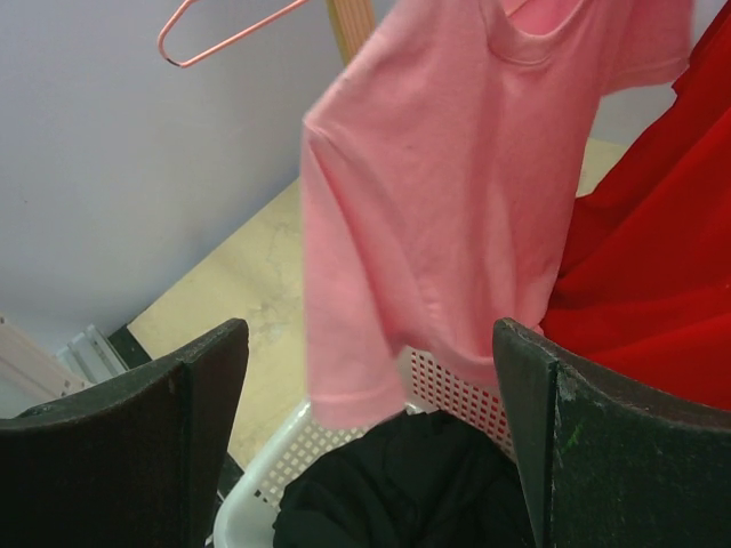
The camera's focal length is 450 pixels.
viewer distance to the point at (313, 31):
776 millimeters
Euclidean distance the point at (454, 407) to the point at (118, 529):
417 millimeters
d_depth(the point at (454, 407), the point at (118, 529)):
387 millimeters
depth order the point at (573, 375) vs the point at (623, 172) - farther:
the point at (623, 172)
the point at (119, 249) camera depth:
701 millimeters
sensor-to-point at (54, 208) distance:
612 millimeters
Distance (the point at (119, 249), the point at (313, 31)):
492 millimeters
the point at (54, 208) distance from the point at (623, 172):
715 millimeters
